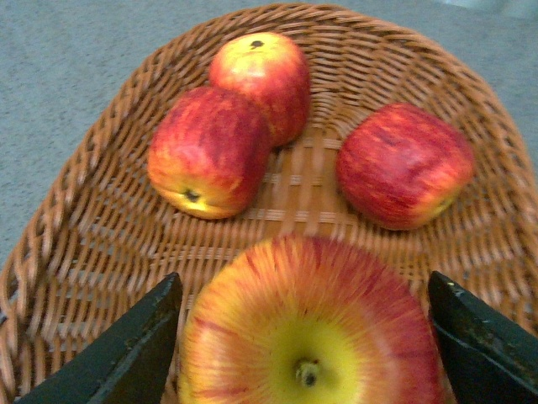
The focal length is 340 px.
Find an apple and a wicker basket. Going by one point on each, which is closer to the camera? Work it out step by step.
Apple: at (305, 321), depth ~ 8.1 cm
Wicker basket: at (102, 239), depth ~ 17.7 cm
Comparison: 8.1 < 17.7
Closer: apple
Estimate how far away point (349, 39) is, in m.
0.253
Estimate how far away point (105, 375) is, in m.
0.062
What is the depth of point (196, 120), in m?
0.168
